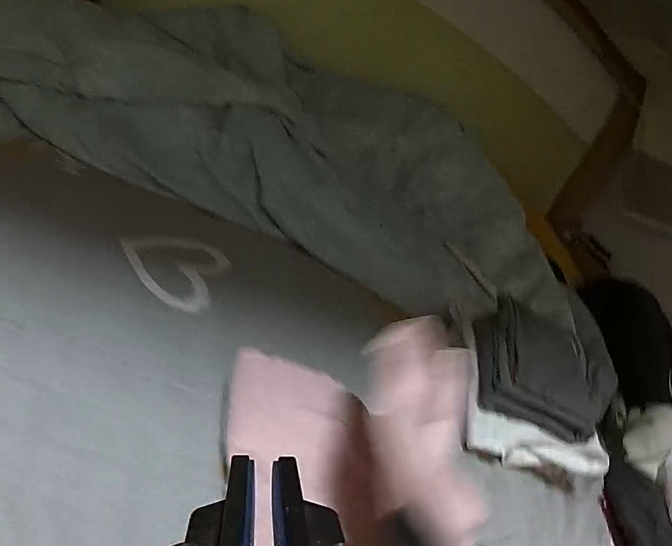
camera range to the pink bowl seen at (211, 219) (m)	Not in the image
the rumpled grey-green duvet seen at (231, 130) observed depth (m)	0.602
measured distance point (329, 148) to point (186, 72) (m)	0.284
